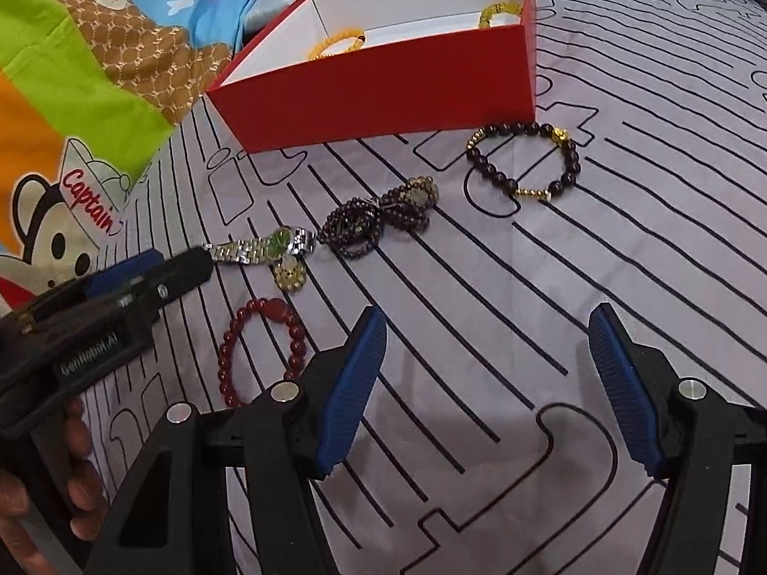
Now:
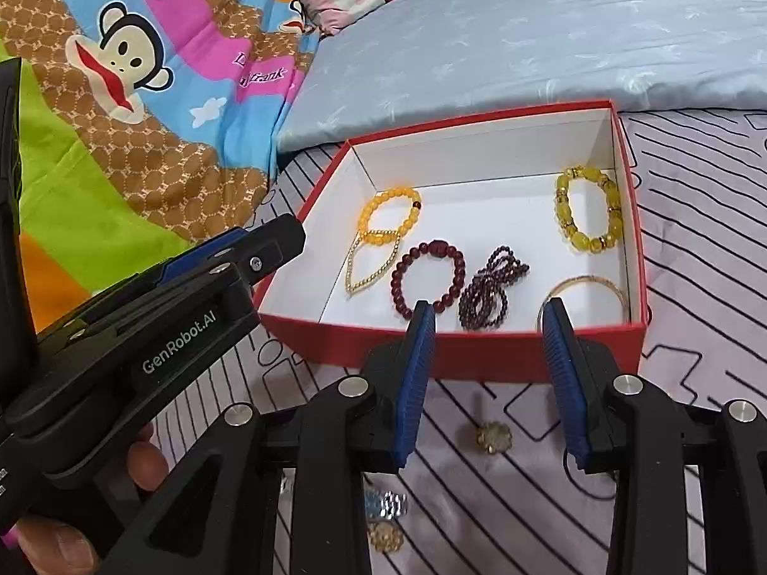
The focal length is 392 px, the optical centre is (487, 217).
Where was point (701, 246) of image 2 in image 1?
[603, 46]
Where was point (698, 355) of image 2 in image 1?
[594, 110]
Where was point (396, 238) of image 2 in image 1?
hidden
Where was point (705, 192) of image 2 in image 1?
[612, 19]
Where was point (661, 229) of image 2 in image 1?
[567, 37]
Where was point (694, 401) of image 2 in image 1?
[592, 140]
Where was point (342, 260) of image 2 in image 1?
hidden
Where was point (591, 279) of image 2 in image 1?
hidden
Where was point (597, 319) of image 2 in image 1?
hidden
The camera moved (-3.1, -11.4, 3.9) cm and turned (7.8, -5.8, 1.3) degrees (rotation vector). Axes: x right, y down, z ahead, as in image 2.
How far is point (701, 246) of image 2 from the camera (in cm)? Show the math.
In image 1: (603, 46)
Lens distortion: too large to triangulate
Depth by eye ≈ 23.2 cm
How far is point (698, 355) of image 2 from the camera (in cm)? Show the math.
In image 1: (594, 110)
Lens distortion: too large to triangulate
Depth by eye ≈ 18.6 cm
